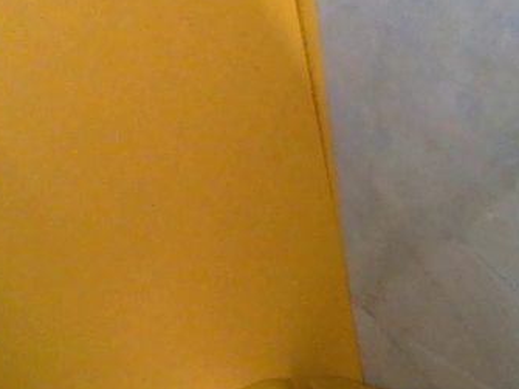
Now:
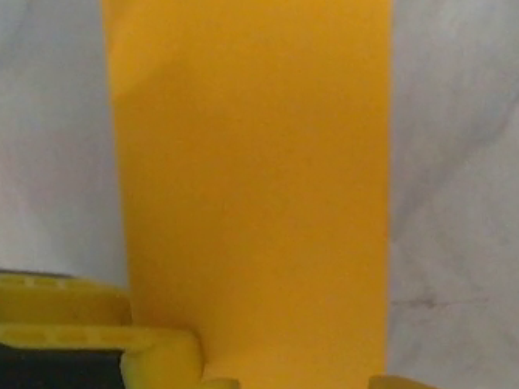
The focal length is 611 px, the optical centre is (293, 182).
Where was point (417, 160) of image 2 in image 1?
[404, 188]
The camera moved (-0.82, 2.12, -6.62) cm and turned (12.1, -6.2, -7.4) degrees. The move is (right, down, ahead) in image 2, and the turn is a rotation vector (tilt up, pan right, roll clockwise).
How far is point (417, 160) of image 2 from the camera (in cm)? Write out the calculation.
In image 1: (404, 188)
Lens distortion: small
With the camera's turn undone = (404, 188) rotated by (-12.1, 6.2, 7.4) degrees = (468, 341)
Shift in y = 341 − 160 = 181 px
Pixels from centre = 341 − 182 = 159 px
Depth = (focal length × move down − pixels from centre × move ahead) ÷ shift = (611 × 2.12 − 159 × (-6.62)) ÷ 181 = (1295.32 − (-1052.58)) ÷ 181 = 2347.9 ÷ 181 = 13.0 cm
